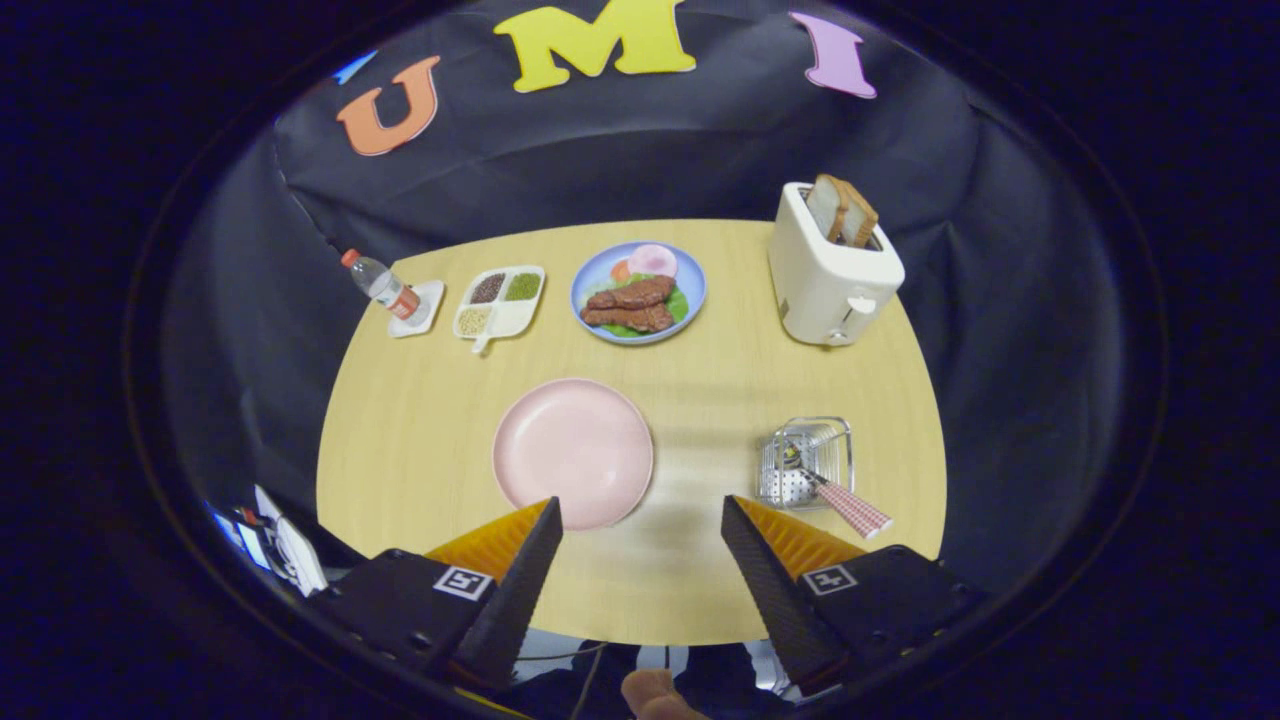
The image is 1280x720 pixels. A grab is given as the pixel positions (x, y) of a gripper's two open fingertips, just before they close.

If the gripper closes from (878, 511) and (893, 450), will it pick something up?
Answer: No

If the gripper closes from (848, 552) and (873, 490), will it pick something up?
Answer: Yes

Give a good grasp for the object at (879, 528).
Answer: [[865, 493], [869, 540]]

